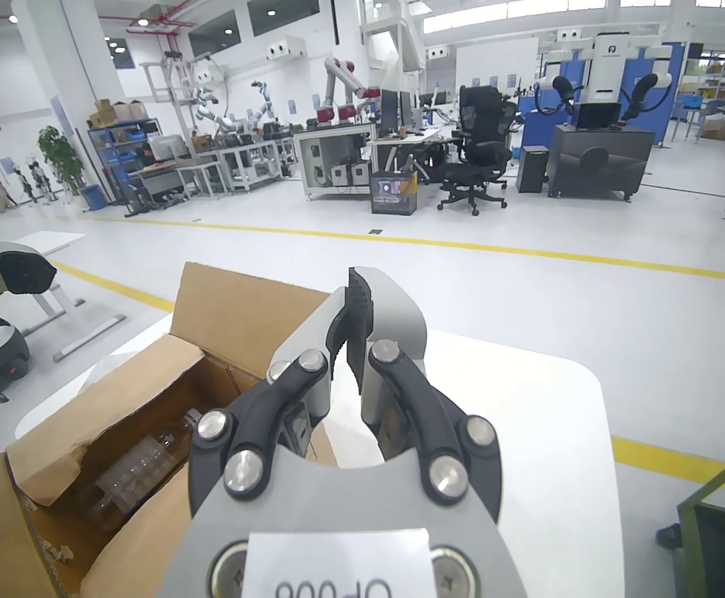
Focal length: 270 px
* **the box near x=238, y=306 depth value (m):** 0.360
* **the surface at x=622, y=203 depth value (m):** 2.618
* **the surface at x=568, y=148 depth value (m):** 2.599
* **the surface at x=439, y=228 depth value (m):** 2.494
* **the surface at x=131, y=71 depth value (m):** 5.103
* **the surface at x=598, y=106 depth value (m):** 2.522
